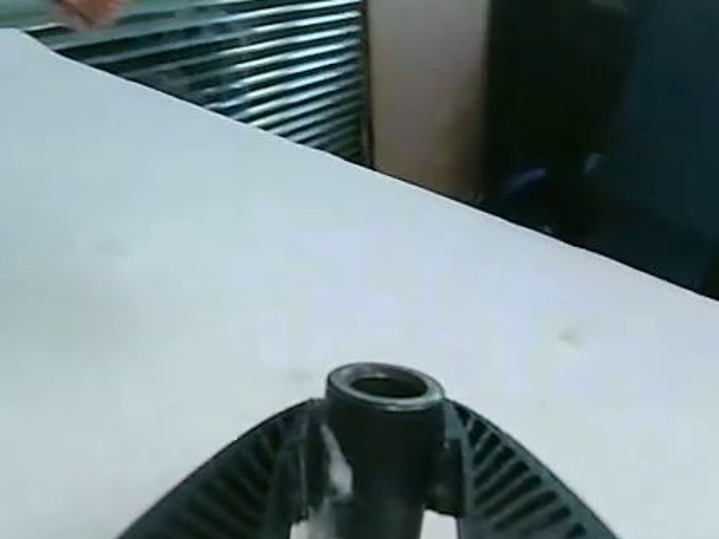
The depth gap between the sleeve at column 375, row 524 and the farther table at column 31, row 237 is 0.299 m.
Point column 570, row 252 has a depth from the camera of 0.480 m.
Looking through the camera, point column 9, row 193 is about 0.469 m away.
Looking at point column 652, row 321 and point column 104, row 403, what sits nearer the lens is point column 104, row 403.
Along the viewing axis, point column 627, row 299 lies beyond point column 336, row 353 by 0.073 m.
